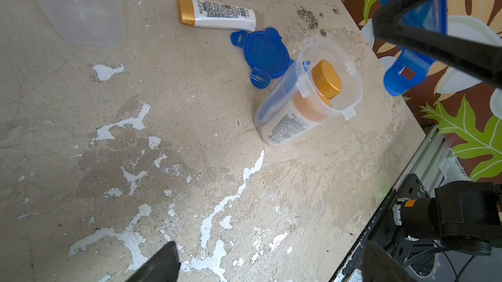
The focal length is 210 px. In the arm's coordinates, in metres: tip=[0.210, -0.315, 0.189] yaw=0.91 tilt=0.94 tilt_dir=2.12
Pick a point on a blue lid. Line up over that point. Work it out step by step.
Blue lid: pixel (269, 60)
Where the gripper would land: (205, 239)
Error right in the picture ≈ 0.075 m
Error up in the picture ≈ 0.264 m
Picture right, in the arm's axes = (cos(yaw), sin(yaw)) = (cos(0.91), sin(0.91)) = (0.614, 0.790)
Picture up, in the arm's axes = (-sin(yaw), cos(yaw)) = (-0.790, 0.614)
Move = error right × picture right + error up × picture up = 0.075 × (0.614, 0.790) + 0.264 × (-0.790, 0.614) = (-0.163, 0.221) m
Target = tip + move = (0.210, -0.315) + (-0.163, 0.221) = (0.047, -0.094) m
Distance to move = √((-0.163)² + 0.221²) = 0.275 m
Lined up before the move (within 0.02 m)? 0.275 ≥ 0.02, so no
